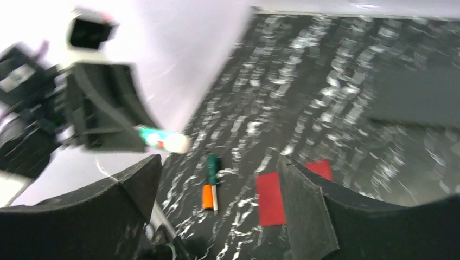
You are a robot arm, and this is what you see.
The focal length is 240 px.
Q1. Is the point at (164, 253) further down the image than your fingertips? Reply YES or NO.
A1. YES.

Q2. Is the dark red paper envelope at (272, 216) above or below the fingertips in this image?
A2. In the image, the dark red paper envelope at (272, 216) is below the fingertips.

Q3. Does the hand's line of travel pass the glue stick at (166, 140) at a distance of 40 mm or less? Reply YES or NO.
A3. NO

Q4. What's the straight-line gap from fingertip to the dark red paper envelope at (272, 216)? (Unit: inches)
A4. Close to 15.3 in.

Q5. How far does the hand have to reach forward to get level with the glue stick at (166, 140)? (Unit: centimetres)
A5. Still 5.8 cm.

